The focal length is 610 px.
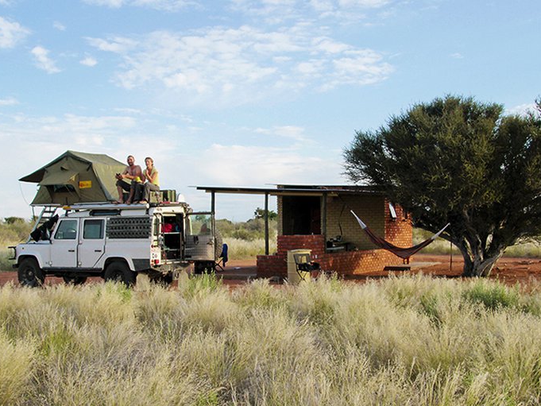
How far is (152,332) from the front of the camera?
7316 mm

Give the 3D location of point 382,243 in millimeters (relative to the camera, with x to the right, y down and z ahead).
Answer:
(3061, 1108, 16838)

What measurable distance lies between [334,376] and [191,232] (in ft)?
32.2

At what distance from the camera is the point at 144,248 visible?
12807 millimetres

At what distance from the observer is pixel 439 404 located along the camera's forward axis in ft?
14.2

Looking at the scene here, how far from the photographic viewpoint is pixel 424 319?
22.8 ft

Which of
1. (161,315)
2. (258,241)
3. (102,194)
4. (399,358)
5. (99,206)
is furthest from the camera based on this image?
(258,241)

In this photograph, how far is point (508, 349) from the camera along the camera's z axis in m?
5.55

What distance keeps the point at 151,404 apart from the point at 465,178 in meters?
11.6

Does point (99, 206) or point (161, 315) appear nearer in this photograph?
point (161, 315)

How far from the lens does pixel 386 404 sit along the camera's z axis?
170 inches

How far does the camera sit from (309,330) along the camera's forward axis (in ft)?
23.2

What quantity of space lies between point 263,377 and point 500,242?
42.6 ft

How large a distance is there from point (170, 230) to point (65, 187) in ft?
14.8

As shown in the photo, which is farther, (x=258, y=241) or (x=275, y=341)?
(x=258, y=241)

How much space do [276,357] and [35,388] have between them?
2.10 metres

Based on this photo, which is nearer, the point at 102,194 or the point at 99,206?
the point at 99,206

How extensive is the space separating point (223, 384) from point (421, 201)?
419 inches

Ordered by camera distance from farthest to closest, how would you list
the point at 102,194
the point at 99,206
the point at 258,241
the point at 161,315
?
the point at 258,241 → the point at 102,194 → the point at 99,206 → the point at 161,315

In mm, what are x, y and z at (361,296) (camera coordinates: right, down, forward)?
(1304, 1351, 8868)

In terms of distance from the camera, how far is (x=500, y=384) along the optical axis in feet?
16.6

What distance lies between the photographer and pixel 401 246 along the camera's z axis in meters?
21.4

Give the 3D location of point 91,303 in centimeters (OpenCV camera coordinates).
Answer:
(-253, 142, 864)
